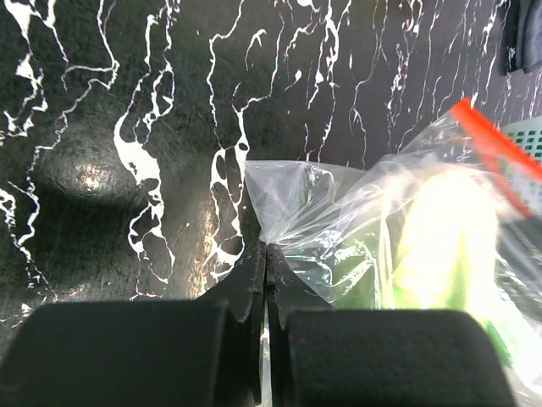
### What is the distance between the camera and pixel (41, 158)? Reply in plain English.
From where the picture was taken, pixel (41, 158) is about 0.136 m away.

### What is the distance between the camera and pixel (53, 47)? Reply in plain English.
From where the picture was taken, pixel (53, 47) is about 0.133 m away.

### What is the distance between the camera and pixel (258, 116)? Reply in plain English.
From where the picture was taken, pixel (258, 116) is about 0.206 m away.

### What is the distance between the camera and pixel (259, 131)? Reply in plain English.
From where the picture was taken, pixel (259, 131) is about 0.208 m away.

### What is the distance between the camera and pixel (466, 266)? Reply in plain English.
From where the picture was taken, pixel (466, 266) is about 0.184 m away.

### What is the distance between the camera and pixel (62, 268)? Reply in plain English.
From where the picture was taken, pixel (62, 268) is about 0.148 m away.

